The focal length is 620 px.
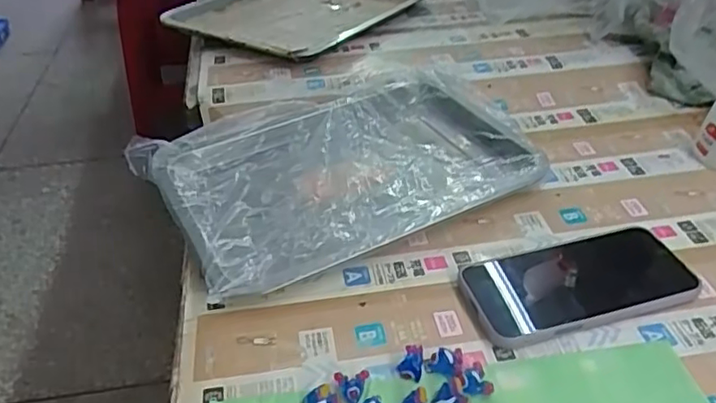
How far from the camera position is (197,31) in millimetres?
835

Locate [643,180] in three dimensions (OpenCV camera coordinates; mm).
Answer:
(261, -19, 571)

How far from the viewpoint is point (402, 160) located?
57.7 centimetres

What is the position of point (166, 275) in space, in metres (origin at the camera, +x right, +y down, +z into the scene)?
(-0.491, 0.189, 1.606)

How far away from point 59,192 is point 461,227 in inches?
75.28

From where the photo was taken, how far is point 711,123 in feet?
1.893

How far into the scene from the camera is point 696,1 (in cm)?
65.0

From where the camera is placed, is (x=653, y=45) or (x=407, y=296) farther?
(x=653, y=45)

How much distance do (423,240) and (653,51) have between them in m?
0.428

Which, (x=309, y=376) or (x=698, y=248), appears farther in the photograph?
(x=698, y=248)

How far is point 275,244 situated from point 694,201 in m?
0.364

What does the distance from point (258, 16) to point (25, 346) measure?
1.038 metres

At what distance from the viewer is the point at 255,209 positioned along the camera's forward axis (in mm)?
530

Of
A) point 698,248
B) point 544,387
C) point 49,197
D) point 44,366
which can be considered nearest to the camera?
point 544,387

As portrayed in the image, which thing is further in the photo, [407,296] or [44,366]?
[44,366]

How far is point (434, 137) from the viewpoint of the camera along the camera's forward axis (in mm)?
619

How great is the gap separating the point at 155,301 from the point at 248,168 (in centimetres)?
109.2

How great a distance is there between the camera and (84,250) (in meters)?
1.685

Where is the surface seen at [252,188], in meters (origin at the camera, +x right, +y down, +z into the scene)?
(-0.095, -0.011, 0.558)

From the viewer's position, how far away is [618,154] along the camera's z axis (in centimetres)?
60.6

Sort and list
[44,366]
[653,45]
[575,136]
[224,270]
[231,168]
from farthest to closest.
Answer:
[44,366], [653,45], [575,136], [231,168], [224,270]

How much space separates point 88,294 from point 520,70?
1.291 meters

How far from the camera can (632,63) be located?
730 mm
